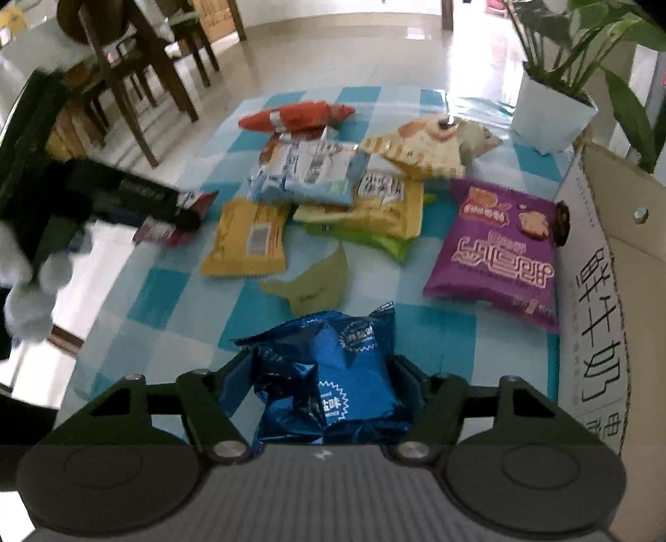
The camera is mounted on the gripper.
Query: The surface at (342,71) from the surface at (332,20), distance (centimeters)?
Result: roughly 126.5cm
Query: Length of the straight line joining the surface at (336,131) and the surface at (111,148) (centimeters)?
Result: 156.4cm
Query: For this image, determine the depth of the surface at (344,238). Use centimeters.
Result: Looks like 23.0cm.
